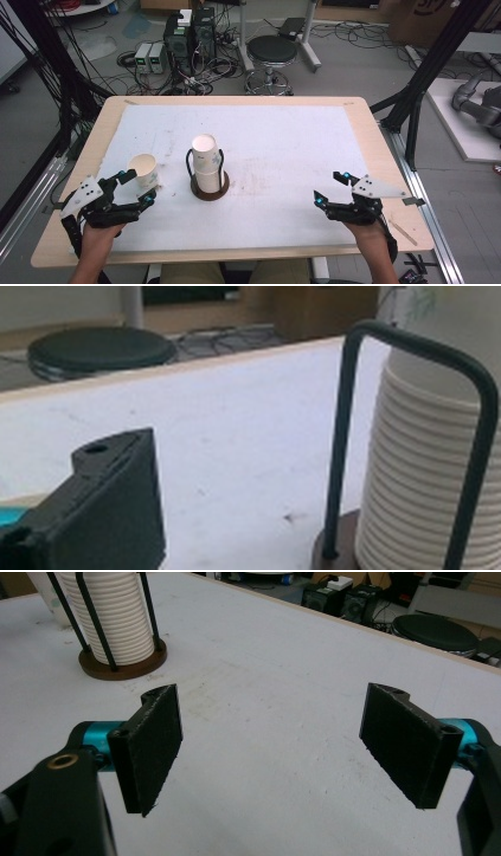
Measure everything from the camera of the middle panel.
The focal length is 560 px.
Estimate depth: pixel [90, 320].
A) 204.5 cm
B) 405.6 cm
A
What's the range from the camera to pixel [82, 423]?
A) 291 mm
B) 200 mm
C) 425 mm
C
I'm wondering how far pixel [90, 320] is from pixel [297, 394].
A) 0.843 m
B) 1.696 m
B
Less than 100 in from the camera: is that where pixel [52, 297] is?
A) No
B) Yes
B
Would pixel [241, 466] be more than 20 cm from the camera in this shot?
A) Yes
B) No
A
